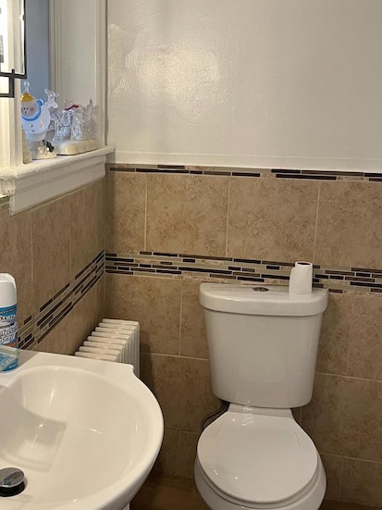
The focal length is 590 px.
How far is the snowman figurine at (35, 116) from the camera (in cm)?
165.7
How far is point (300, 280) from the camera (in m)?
1.957
